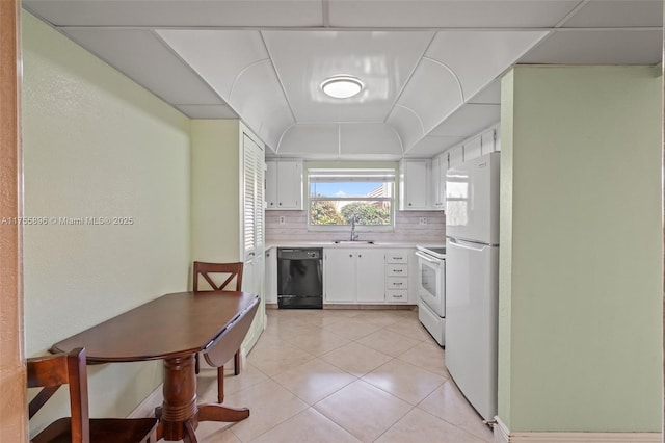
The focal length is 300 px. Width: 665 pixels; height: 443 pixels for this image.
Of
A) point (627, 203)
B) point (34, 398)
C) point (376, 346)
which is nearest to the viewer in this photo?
point (34, 398)

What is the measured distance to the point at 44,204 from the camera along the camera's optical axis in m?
1.31

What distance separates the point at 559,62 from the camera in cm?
163

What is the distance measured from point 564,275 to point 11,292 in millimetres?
2238

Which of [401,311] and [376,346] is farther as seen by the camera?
[401,311]

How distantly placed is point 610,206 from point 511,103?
777mm

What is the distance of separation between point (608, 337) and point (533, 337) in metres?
0.40

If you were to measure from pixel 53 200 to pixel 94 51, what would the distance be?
78cm

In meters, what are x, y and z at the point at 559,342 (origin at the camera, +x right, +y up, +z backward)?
(1.25, -0.67, -1.68)

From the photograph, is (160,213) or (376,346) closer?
(160,213)

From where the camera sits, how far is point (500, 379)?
69.9 inches

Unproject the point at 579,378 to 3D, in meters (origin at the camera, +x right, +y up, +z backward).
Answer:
(1.36, -0.86, -1.68)

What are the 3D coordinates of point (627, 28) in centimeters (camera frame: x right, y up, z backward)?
(129, 85, -134)

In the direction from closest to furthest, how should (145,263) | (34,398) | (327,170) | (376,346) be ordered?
(34,398) → (145,263) → (376,346) → (327,170)

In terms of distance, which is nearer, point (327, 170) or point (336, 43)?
point (336, 43)

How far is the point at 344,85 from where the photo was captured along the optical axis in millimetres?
2645

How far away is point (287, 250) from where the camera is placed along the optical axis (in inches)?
166

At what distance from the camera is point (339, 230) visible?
4.79 meters

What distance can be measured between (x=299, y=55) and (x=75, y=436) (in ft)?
7.79

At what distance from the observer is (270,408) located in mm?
2070

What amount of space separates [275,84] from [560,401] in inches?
119

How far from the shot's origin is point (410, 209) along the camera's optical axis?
14.7 feet

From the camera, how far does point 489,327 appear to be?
1864 mm
